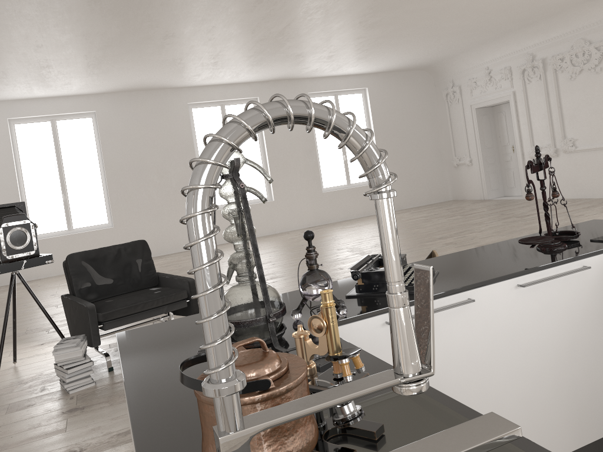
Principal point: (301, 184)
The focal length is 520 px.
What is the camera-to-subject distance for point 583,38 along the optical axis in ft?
34.4

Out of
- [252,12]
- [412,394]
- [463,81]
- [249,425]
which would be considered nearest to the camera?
[249,425]

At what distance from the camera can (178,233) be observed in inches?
479

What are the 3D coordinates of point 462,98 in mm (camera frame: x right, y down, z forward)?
(4343, -2315, 14037)

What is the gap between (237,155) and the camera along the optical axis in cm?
163

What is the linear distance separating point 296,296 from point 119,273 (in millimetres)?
3421

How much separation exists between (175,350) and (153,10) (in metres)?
6.09

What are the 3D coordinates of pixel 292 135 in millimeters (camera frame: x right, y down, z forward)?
(-218, -1262, 13314)

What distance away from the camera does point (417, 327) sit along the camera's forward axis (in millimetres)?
456

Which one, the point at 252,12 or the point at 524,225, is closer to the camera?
the point at 252,12

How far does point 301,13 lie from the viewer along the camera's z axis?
313 inches

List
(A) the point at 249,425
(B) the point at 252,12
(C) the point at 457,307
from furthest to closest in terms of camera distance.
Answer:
(B) the point at 252,12 > (C) the point at 457,307 > (A) the point at 249,425

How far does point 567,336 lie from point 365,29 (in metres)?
8.08

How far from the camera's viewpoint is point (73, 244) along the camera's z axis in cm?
1133

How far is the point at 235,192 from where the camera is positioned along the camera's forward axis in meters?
1.63

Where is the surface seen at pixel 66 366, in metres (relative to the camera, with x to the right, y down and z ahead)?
(-1.79, 1.39, 3.96)

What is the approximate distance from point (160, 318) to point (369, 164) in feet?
16.4

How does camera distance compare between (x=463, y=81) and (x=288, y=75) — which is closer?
(x=288, y=75)

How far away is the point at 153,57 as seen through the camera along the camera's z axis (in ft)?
30.3

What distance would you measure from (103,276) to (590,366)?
13.8 ft

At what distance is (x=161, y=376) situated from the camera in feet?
4.86

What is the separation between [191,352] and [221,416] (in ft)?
4.51

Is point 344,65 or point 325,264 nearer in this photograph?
point 325,264
